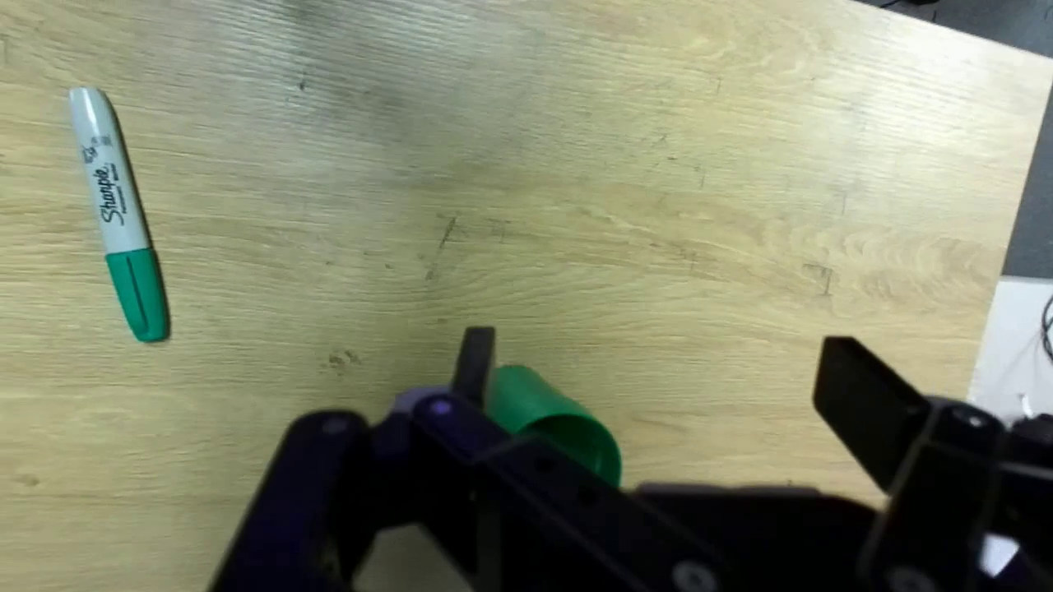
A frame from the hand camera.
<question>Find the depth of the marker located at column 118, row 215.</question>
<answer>About 12.8 in</answer>
